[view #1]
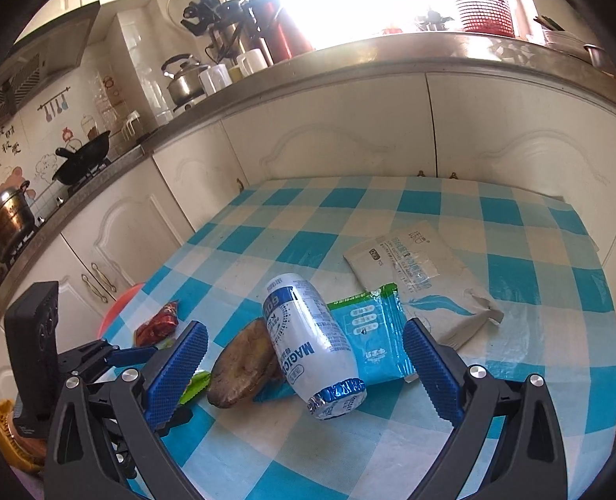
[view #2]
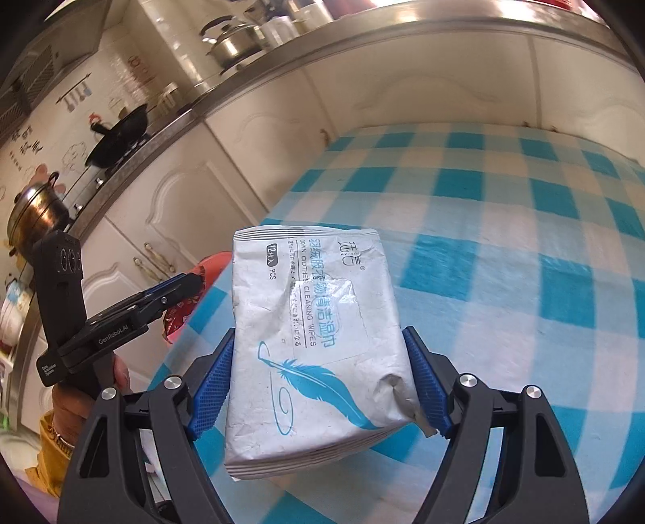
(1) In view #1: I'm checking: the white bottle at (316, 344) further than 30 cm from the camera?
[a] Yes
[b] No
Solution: [b] No
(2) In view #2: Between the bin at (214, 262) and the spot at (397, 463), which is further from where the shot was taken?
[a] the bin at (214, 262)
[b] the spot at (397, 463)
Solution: [a] the bin at (214, 262)
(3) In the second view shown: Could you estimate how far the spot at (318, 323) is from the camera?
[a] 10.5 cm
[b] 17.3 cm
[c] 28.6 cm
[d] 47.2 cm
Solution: [a] 10.5 cm
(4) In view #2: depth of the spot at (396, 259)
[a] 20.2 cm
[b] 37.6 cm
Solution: [a] 20.2 cm
